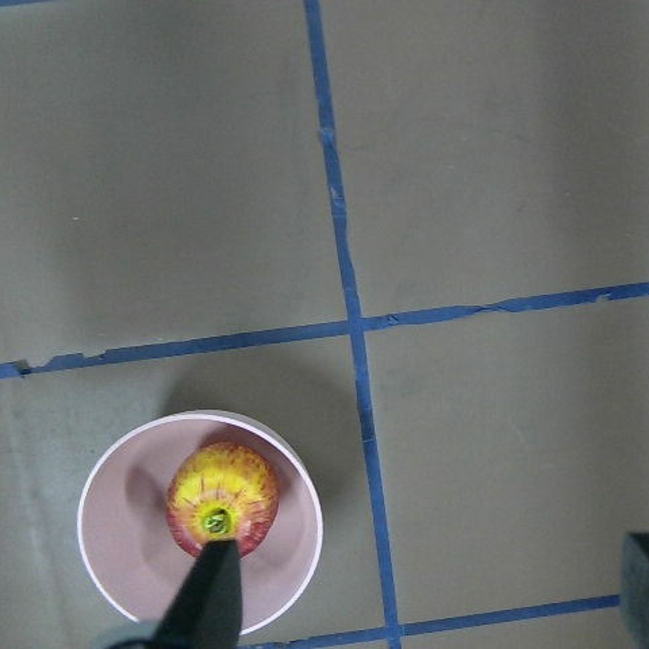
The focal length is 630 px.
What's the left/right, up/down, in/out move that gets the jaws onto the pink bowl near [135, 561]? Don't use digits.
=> left by eighteen centimetres, down by twelve centimetres and forward by twenty-five centimetres
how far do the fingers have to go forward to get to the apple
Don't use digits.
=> twenty-two centimetres
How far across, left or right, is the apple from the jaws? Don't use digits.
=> left by eleven centimetres
